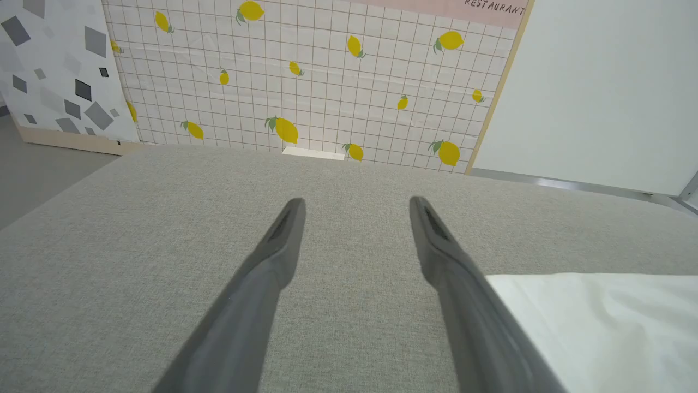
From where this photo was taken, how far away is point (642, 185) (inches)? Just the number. 46.9
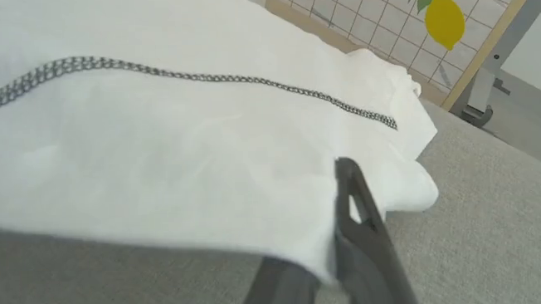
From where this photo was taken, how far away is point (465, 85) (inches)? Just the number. 30.7
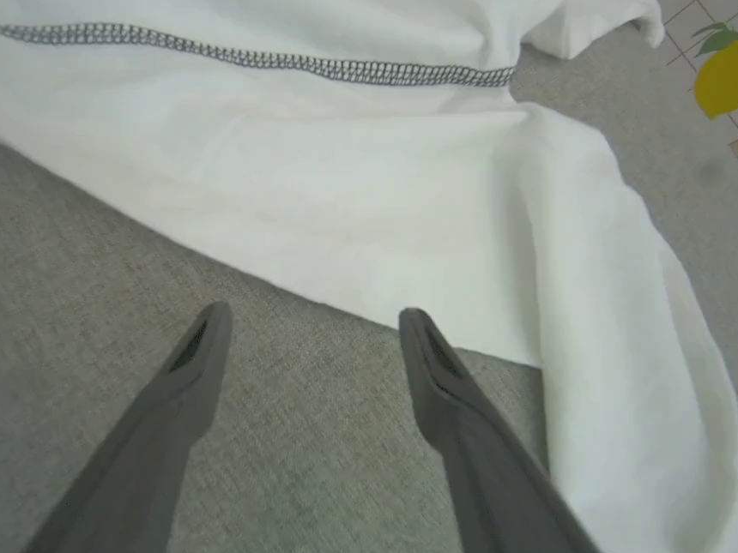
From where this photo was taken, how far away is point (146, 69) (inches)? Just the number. 4.9
